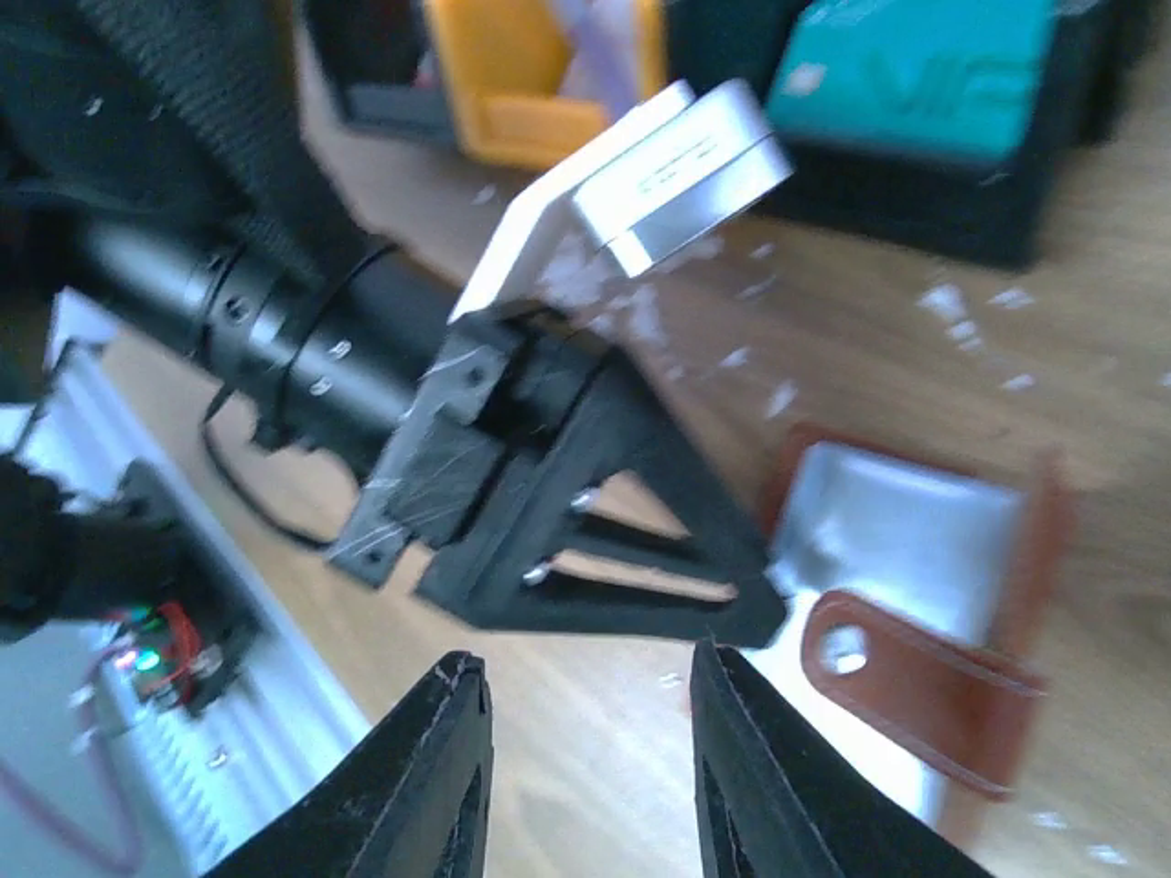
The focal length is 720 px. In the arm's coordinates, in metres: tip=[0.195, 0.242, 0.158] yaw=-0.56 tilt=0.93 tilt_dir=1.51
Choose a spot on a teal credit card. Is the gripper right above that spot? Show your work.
Teal credit card: pixel (908, 77)
Spot straight below the gripper: (855, 681)
Offset right in the picture ≈ 0.045 m
Offset up in the picture ≈ 0.185 m
Picture right, in the arm's axes = (cos(yaw), sin(yaw)) = (cos(-0.56), sin(-0.56)) = (0.847, -0.531)
Picture up, in the arm's axes = (-sin(yaw), cos(yaw)) = (0.531, 0.847)
Move = offset right * picture right + offset up * picture up = 0.045 * (0.847, -0.531) + 0.185 * (0.531, 0.847) = (0.136, 0.133) m
Goal = tip + move = (0.195, 0.242) + (0.136, 0.133) = (0.331, 0.375) m
Distance to move = sqrt(0.136^2 + 0.133^2) = 0.190 m
Lined up (within 0.02 m)? 0.190 >= 0.02, so no
